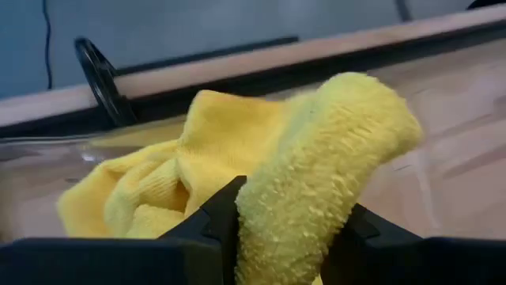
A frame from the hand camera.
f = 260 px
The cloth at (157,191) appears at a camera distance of 0.125 m.
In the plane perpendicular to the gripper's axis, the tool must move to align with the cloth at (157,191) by 0.058 m left and 0.009 m down.
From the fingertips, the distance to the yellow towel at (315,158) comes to 0.044 m.
